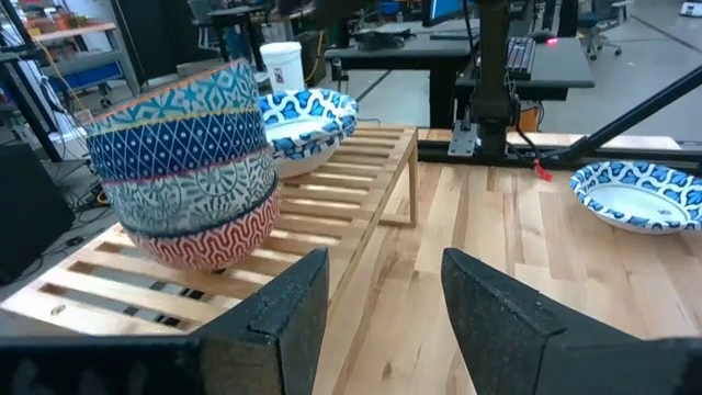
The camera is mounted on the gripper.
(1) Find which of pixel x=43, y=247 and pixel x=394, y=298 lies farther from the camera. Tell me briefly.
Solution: Comparing pixel x=394, y=298 and pixel x=43, y=247, the more distant object is pixel x=43, y=247.
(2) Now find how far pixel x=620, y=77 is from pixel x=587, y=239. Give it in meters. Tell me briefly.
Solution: The distance separating pixel x=587, y=239 and pixel x=620, y=77 is roughly 4.1 m.
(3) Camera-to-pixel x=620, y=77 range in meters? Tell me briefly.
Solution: Pixel x=620, y=77 appears at a camera distance of 3.6 m.
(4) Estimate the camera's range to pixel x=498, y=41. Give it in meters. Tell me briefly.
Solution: Pixel x=498, y=41 sits 0.6 m from the camera.
